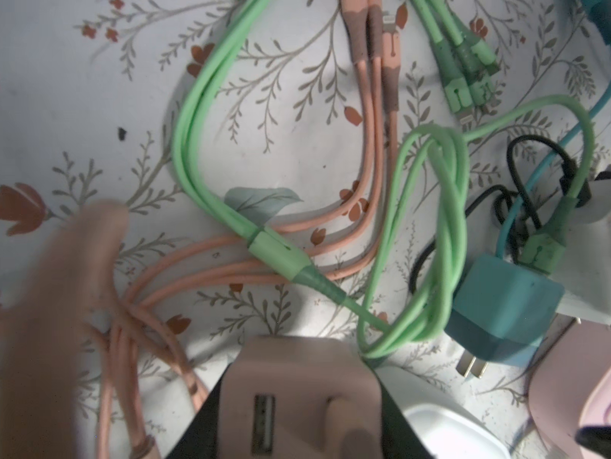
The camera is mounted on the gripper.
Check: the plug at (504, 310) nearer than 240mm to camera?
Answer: yes
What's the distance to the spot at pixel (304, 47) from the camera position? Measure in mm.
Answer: 109mm
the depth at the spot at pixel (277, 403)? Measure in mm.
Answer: 63mm
